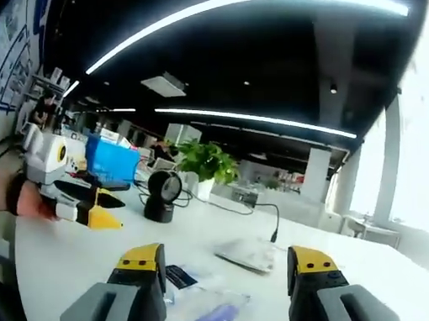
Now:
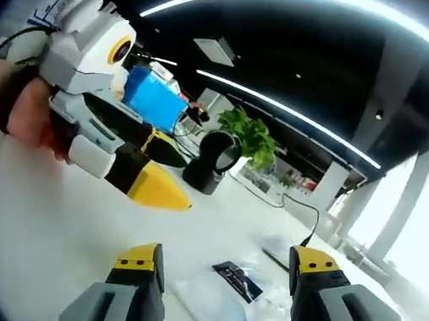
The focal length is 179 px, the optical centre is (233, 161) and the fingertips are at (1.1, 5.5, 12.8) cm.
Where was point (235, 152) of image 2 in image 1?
[177, 183]
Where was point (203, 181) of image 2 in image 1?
[159, 214]
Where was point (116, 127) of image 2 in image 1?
[75, 193]
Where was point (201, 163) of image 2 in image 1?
[154, 199]
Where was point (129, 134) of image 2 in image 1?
[83, 195]
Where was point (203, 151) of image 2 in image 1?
[151, 190]
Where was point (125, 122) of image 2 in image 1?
[80, 189]
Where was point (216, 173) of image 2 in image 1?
[166, 204]
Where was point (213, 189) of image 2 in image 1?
[170, 217]
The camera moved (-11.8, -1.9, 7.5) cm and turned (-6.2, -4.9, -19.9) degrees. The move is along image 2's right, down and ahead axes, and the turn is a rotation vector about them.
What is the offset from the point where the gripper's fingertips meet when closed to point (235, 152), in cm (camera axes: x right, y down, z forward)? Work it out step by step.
Same point in image 1: (177, 183)
Lens distortion: too large to triangulate
Estimated depth ≈ 38.7 cm
Right of the camera = (x - centre x) · depth / focal length = (235 - 233) · 38.7 / 179 = 0.4 cm
Down from the camera = (y - centre y) · depth / focal length = (152 - 161) · 38.7 / 179 = -1.9 cm
From the fingertips = (right, down, depth) - fingertips = (0.4, -1.9, 38.7) - (1.1, 5.5, 12.8) = (-0.7, -7.4, 25.9) cm
Would the fingertips close on that exact spot? no
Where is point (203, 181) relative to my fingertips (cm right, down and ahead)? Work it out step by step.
Same point in image 1: (159, 214)
Lens distortion: too large to triangulate
Estimated depth ≈ 35.8 cm
Right of the camera ≈ -6.2 cm
Down from the camera ≈ 4.1 cm
From the fingertips = (right, down, depth) - fingertips = (-6.2, 4.1, 35.8) - (1.1, 5.5, 12.8) = (-7.3, -1.4, 23.0) cm
Would the fingertips close on that exact spot? no
